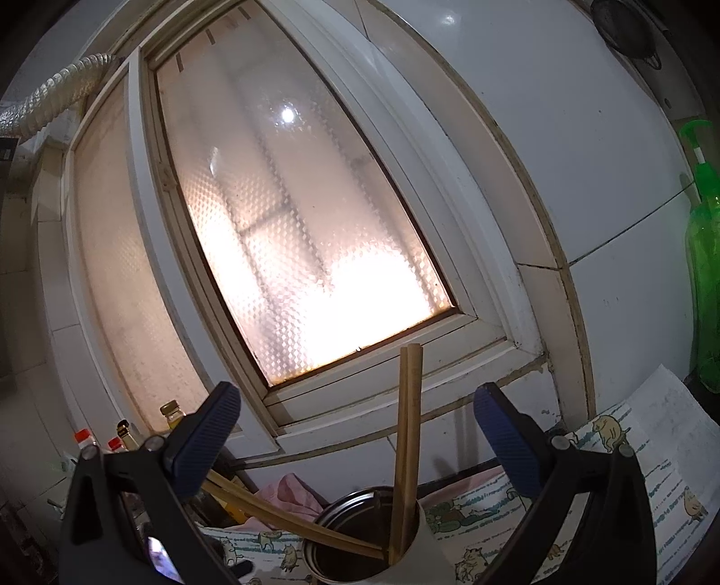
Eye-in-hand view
distance camera to the holder at x=360, y=535 (inches): 6.6
distance camera to the spot at pixel x=209, y=311 (inches): 13.6
distance camera to the spot at pixel x=214, y=131 (inches): 14.8
distance camera to the spot at pixel x=138, y=307 (inches): 15.7
distance camera to the spot at pixel x=230, y=280 (inches): 16.1
distance camera to the spot at pixel x=436, y=141 (inches): 9.6
measured depth of the spot at pixel x=314, y=441 (inches): 13.0
